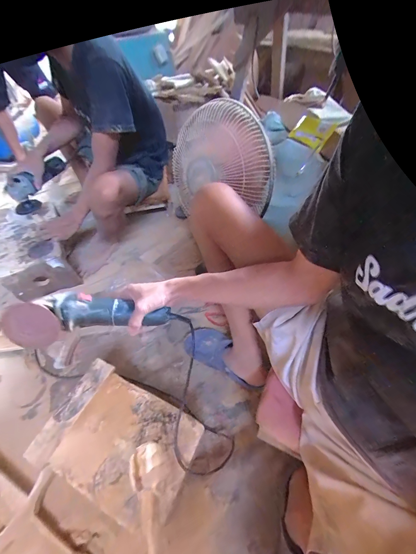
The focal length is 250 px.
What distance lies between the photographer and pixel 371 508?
328 millimetres

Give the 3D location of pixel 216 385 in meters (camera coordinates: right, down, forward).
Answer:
(0.027, 0.333, 0.755)

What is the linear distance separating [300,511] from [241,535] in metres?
0.178

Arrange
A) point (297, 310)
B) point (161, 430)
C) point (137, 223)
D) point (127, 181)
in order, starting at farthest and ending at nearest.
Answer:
1. point (137, 223)
2. point (127, 181)
3. point (161, 430)
4. point (297, 310)

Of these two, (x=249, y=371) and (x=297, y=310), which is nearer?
(x=297, y=310)

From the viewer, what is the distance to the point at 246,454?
0.656m

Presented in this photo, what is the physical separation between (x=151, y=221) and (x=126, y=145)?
40.3 centimetres

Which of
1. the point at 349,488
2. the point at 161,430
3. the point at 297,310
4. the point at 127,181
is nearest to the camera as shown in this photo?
the point at 349,488

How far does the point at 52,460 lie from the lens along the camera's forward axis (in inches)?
20.58

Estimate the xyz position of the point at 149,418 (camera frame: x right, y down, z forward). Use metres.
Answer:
(-0.134, 0.326, 0.567)

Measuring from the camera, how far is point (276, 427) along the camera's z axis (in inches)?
21.33

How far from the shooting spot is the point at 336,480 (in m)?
0.377

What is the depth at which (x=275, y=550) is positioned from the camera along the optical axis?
0.541 metres

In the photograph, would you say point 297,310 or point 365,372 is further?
point 297,310

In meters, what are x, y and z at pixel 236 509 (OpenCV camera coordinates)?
(0.069, 0.562, 0.596)

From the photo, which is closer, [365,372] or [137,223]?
[365,372]

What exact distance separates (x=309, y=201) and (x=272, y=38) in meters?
1.198

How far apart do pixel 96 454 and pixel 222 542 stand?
35.5 cm

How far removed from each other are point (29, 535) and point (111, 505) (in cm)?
27.8

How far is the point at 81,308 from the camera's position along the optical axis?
0.492 meters

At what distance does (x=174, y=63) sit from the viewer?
5.455ft

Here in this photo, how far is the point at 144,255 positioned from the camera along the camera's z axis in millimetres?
1051

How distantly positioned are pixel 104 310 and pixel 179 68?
192.2 cm
